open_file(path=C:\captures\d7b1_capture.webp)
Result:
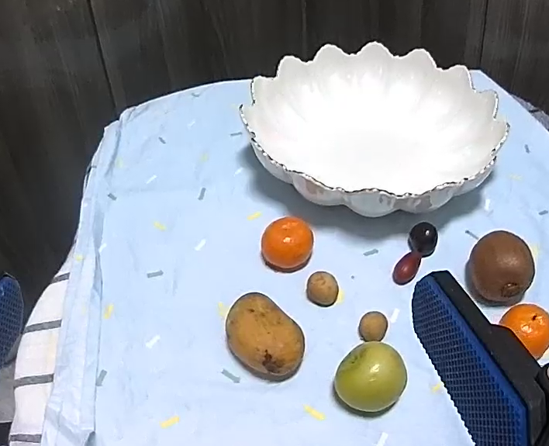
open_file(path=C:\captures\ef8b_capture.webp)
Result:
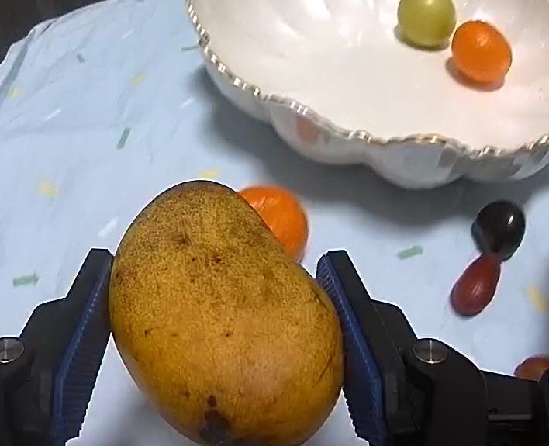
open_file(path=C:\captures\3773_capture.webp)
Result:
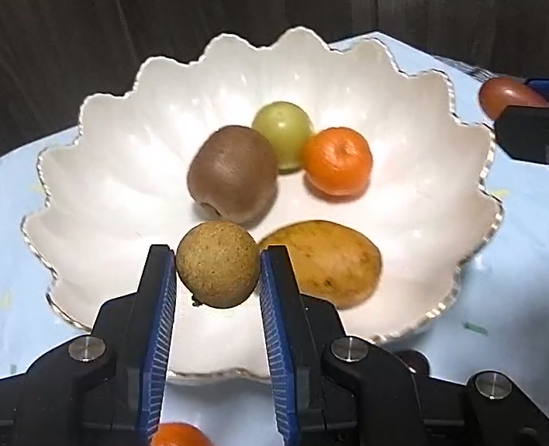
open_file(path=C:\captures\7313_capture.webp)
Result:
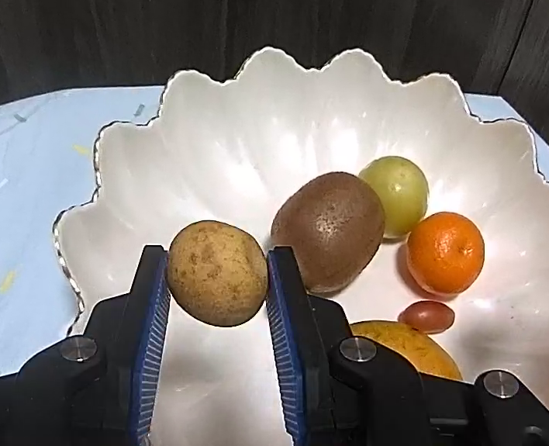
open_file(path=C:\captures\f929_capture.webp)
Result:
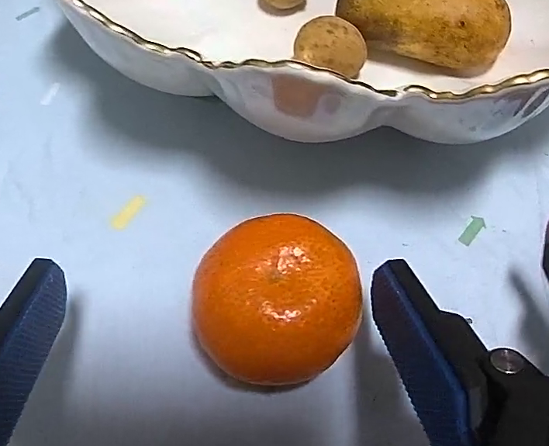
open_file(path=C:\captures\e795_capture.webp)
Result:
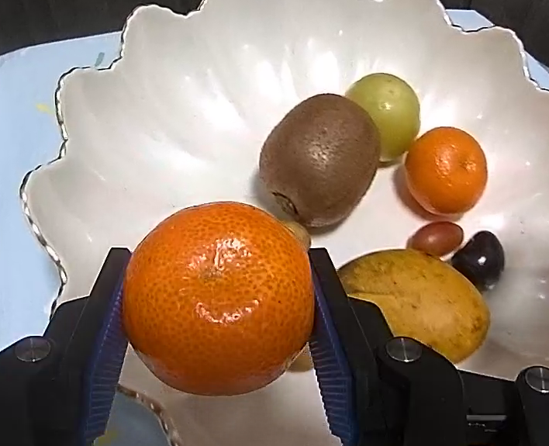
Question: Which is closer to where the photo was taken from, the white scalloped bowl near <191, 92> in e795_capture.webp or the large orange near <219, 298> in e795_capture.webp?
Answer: the large orange

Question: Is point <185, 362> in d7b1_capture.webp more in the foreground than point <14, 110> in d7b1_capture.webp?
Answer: yes

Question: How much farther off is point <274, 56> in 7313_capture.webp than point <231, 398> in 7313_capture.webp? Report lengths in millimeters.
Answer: about 78 millimetres

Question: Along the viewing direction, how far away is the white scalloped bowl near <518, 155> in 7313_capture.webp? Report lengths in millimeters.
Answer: about 279 millimetres

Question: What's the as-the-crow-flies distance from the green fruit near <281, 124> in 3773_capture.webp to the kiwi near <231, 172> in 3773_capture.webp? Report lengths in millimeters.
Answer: about 60 millimetres

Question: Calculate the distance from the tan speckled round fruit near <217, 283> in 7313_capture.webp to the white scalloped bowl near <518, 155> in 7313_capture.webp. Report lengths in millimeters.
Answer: about 248 millimetres

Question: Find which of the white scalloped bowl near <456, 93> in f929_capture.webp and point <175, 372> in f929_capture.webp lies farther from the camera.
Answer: point <175, 372> in f929_capture.webp

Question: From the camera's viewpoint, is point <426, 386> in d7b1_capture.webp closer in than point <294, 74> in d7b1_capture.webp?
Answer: yes

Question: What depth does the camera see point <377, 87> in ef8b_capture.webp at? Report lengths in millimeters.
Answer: about 313 millimetres

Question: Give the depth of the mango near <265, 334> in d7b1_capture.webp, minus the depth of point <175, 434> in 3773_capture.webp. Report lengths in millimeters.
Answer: 127 millimetres

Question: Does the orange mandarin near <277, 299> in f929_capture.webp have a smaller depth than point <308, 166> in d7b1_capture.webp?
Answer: yes

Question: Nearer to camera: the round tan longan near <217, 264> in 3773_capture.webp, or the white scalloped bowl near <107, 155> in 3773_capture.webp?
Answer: the round tan longan

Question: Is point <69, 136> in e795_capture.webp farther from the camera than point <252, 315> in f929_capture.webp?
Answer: yes

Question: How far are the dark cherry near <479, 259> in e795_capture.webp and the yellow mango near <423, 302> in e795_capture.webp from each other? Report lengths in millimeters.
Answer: about 48 millimetres

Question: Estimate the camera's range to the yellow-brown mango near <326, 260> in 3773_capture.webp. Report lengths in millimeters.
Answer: about 256 millimetres

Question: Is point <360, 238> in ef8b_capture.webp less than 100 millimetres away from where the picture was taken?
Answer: no

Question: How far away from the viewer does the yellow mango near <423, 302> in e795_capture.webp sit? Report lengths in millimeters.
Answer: about 191 millimetres

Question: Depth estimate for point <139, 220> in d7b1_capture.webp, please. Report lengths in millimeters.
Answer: about 463 millimetres

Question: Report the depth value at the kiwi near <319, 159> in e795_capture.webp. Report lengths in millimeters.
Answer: about 210 millimetres

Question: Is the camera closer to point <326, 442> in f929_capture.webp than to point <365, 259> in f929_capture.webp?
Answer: yes

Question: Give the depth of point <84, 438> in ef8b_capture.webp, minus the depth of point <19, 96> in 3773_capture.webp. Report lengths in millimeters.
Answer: -351 millimetres

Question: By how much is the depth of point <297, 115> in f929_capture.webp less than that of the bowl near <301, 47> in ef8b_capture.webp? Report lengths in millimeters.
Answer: 226 millimetres

